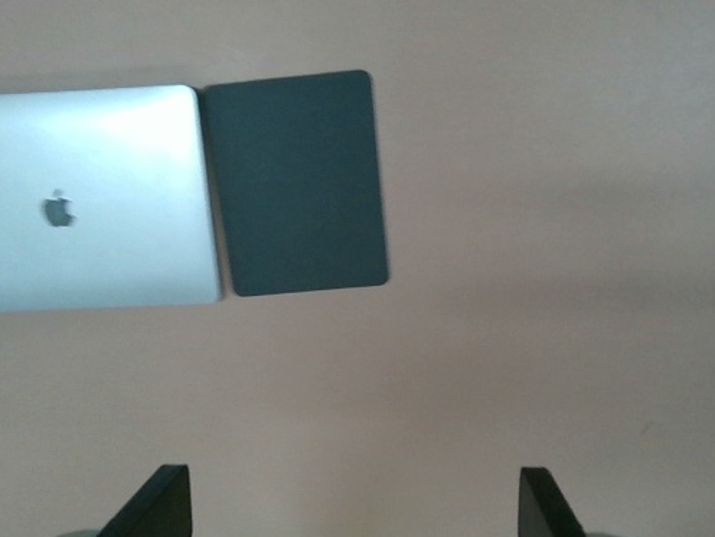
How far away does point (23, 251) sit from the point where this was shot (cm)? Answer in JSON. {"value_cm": 58.4}
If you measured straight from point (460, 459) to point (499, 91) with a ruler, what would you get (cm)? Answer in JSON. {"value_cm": 39.2}
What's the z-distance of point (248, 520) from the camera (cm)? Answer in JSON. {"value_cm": 65.0}
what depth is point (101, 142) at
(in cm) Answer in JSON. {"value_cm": 55.0}
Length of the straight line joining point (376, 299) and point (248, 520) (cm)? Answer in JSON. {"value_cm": 30.9}
